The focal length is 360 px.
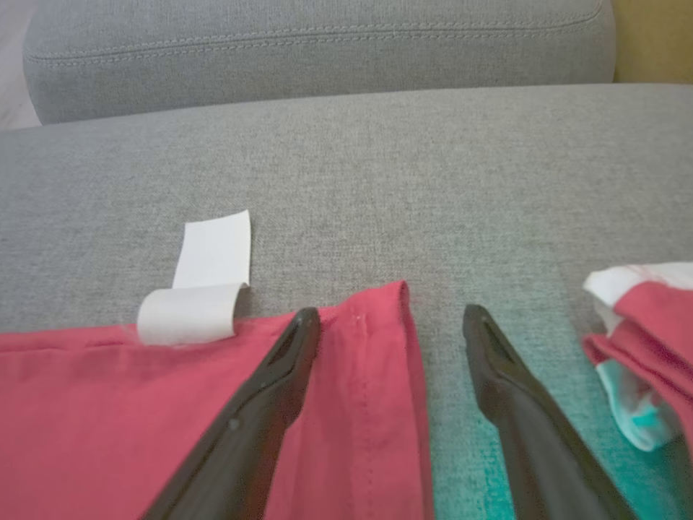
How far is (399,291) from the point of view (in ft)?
0.35

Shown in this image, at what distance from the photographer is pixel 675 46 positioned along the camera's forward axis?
28.4 centimetres

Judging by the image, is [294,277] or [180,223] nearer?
[294,277]

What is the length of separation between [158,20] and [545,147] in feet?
1.03

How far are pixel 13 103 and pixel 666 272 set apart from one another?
1.25 meters

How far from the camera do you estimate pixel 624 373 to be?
0.281 ft

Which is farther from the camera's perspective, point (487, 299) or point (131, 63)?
point (131, 63)

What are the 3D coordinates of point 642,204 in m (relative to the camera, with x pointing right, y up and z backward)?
(0.116, 0.022, -0.128)

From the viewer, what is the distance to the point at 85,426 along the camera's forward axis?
100 mm

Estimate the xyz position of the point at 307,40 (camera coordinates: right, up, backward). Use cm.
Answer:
(-2.9, 17.0, -29.2)

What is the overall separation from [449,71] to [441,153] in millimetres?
171

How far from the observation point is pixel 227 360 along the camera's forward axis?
10.5 cm

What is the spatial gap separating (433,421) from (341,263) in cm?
6.0

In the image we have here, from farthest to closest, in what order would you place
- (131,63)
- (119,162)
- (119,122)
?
(131,63) > (119,122) > (119,162)

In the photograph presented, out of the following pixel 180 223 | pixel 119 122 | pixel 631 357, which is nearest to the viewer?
pixel 631 357

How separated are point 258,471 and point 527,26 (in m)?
0.34

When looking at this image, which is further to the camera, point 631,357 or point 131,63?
point 131,63

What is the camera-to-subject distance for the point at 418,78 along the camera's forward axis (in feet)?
0.96

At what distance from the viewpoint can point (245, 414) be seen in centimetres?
7.2

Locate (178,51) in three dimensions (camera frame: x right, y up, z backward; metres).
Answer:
(-0.132, 0.165, -0.306)

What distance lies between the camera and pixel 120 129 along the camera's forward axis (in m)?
0.20

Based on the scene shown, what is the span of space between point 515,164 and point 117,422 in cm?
16.7

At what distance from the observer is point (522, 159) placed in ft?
0.49
